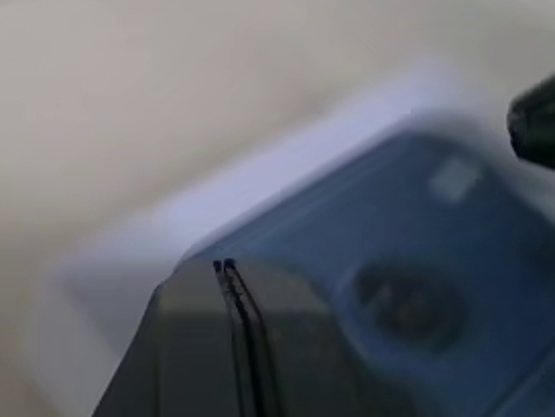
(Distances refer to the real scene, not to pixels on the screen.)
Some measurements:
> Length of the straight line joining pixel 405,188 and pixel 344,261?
2.1 centimetres
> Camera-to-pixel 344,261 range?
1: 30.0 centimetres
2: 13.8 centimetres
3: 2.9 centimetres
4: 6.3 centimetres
2
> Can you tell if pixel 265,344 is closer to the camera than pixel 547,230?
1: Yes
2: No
1
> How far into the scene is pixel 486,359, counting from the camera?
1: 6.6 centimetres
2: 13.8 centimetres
2
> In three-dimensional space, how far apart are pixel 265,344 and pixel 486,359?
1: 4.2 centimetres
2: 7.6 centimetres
2
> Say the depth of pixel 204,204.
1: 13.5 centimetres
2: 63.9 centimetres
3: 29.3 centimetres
1
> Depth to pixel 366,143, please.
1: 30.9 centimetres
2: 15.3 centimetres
2
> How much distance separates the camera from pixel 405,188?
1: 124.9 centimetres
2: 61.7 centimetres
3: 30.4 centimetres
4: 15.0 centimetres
4
